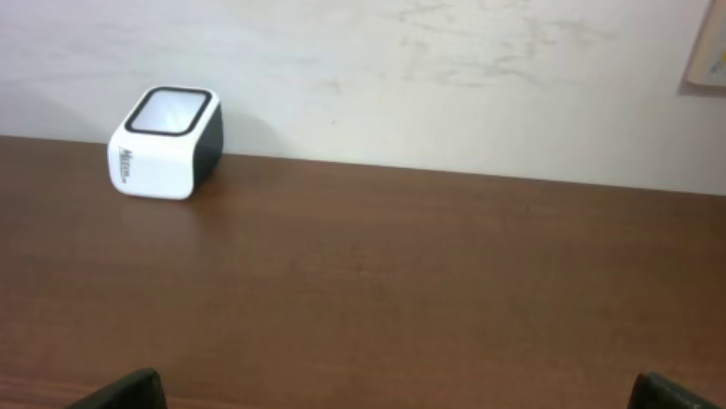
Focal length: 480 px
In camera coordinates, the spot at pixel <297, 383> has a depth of 30.8 centimetres.
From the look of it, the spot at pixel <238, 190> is 55.2 centimetres from the camera.
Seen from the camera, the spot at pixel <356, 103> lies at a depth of 60.5 centimetres.
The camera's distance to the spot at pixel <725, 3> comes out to 50.1 centimetres.
